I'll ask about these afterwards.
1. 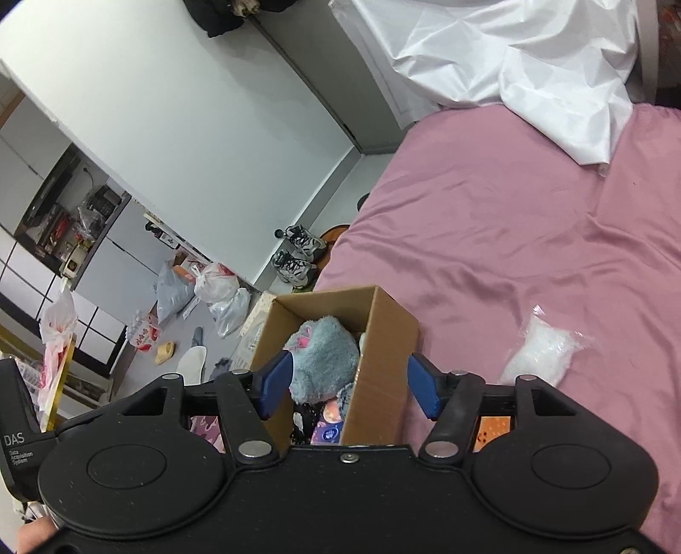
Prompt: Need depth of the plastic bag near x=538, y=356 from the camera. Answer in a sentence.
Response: The camera's distance to the plastic bag near x=538, y=356 comes out to 21.6 centimeters.

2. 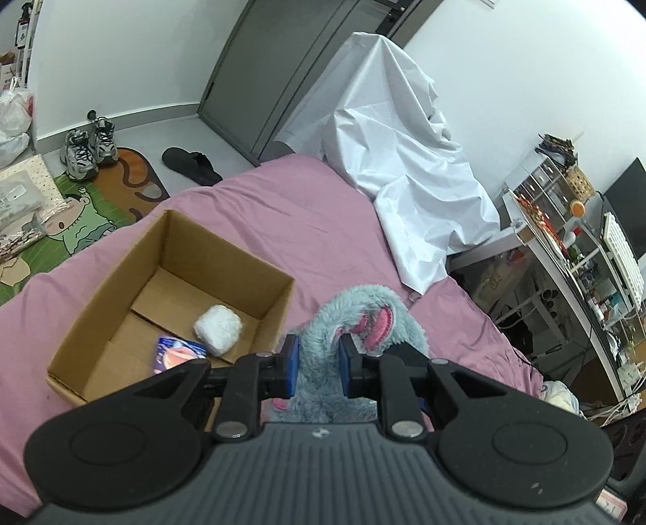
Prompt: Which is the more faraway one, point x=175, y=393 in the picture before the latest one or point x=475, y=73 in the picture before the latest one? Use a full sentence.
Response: From the camera's viewpoint, the farther of point x=175, y=393 in the picture before the latest one and point x=475, y=73 in the picture before the latest one is point x=475, y=73 in the picture before the latest one.

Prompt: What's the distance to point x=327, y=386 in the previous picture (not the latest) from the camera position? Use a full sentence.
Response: In camera coordinates, point x=327, y=386 in the previous picture (not the latest) has a depth of 31.1 centimeters.

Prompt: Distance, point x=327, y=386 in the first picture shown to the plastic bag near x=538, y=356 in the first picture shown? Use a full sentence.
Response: The estimated distance from the plastic bag near x=538, y=356 in the first picture shown to point x=327, y=386 in the first picture shown is 20.2 centimeters.

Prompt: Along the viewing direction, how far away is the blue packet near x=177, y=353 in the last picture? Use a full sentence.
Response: Seen from the camera, the blue packet near x=177, y=353 in the last picture lies at a depth of 25.6 centimeters.

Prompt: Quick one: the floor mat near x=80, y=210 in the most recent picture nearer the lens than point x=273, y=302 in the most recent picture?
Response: no

